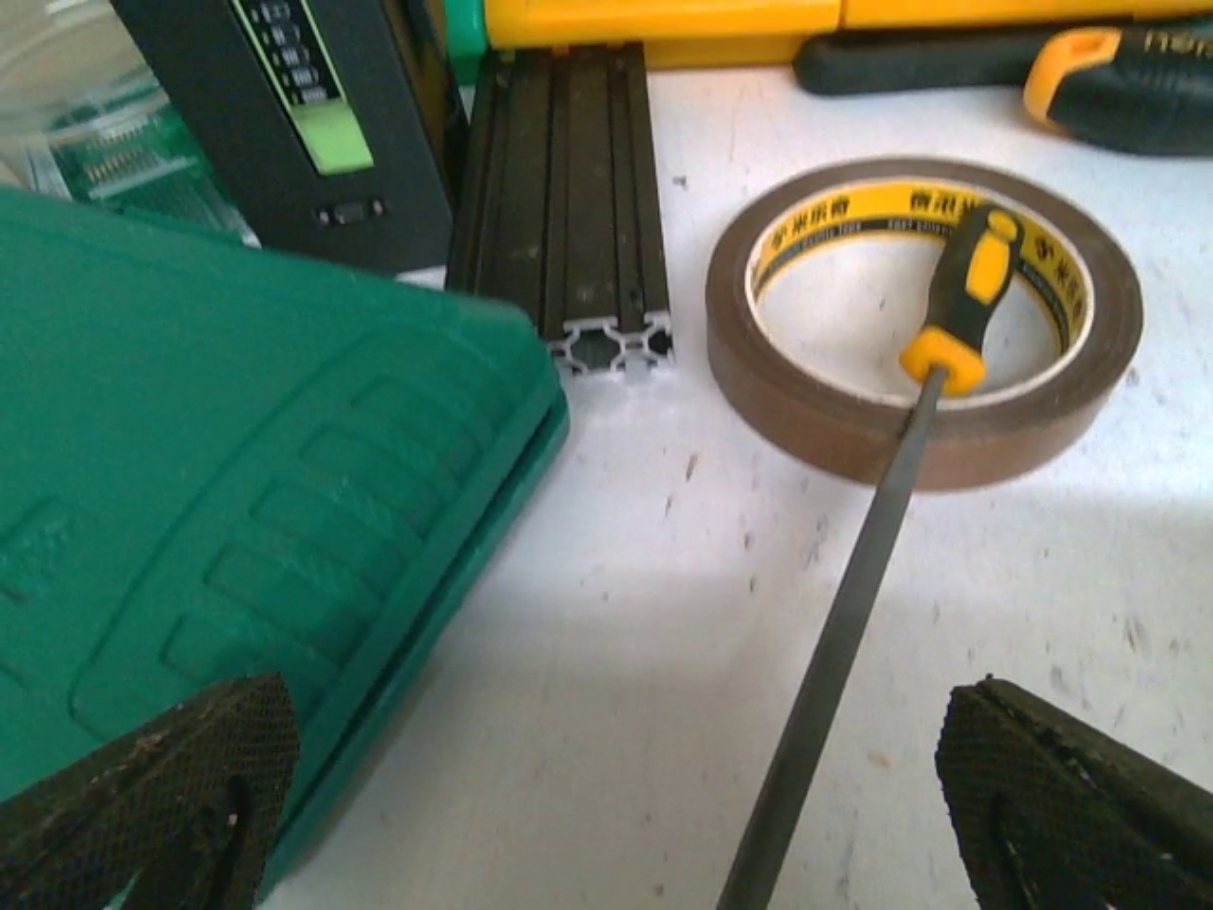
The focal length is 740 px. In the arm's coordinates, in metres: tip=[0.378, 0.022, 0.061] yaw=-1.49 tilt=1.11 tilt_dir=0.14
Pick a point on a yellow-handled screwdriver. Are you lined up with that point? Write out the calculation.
Yellow-handled screwdriver: at (978, 260)
Where the gripper would land, going straight down: (656, 813)
Gap right in the image ≈ 0.080 m
Gap up in the image ≈ 0.111 m
Image right, in the arm's axes = (cos(yaw), sin(yaw)) = (cos(-1.49), sin(-1.49)) = (0.081, -0.997)
Image up, in the arm's axes = (-sin(yaw), cos(yaw)) = (0.997, 0.081)
Move = gap right × image right + gap up × image up = 0.080 × (0.081, -0.997) + 0.111 × (0.997, 0.081) = (0.117, -0.071) m
New position = tip + move = (0.378, 0.022) + (0.117, -0.071) = (0.495, -0.049) m
Distance to move = √(0.117² + (-0.071)²) = 0.137 m
Lined up (within 0.02 m)? 0.137 ≥ 0.02, so no
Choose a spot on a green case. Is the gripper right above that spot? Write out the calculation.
Green case: at (271, 455)
Where the gripper would land, going straight down: (656, 813)
Gap right in the image ≈ -0.064 m
Gap up in the image ≈ 0.049 m
Image right, in the arm's axes = (cos(yaw), sin(yaw)) = (cos(-1.49), sin(-1.49)) = (0.081, -0.997)
Image up, in the arm's axes = (-sin(yaw), cos(yaw)) = (0.997, 0.081)
Move = gap right × image right + gap up × image up = -0.064 × (0.081, -0.997) + 0.049 × (0.997, 0.081) = (0.044, 0.068) m
New position = tip + move = (0.378, 0.022) + (0.044, 0.068) = (0.422, 0.090) m
Distance to move = √(0.044² + 0.068²) = 0.081 m
Lined up (within 0.02 m)? 0.081 ≥ 0.02, so no
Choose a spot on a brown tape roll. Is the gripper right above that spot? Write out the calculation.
Brown tape roll: at (982, 444)
Where the gripper would land, going straight down: (656, 813)
Gap right in the image ≈ 0.070 m
Gap up in the image ≈ 0.065 m
Image right, in the arm's axes = (cos(yaw), sin(yaw)) = (cos(-1.49), sin(-1.49)) = (0.081, -0.997)
Image up, in the arm's axes = (-sin(yaw), cos(yaw)) = (0.997, 0.081)
Move = gap right × image right + gap up × image up = 0.070 × (0.081, -0.997) + 0.065 × (0.997, 0.081) = (0.070, -0.065) m
New position = tip + move = (0.378, 0.022) + (0.070, -0.065) = (0.448, -0.043) m
Distance to move = √(0.070² + (-0.065)²) = 0.096 m
Lined up (within 0.02 m)? 0.096 ≥ 0.02, so no
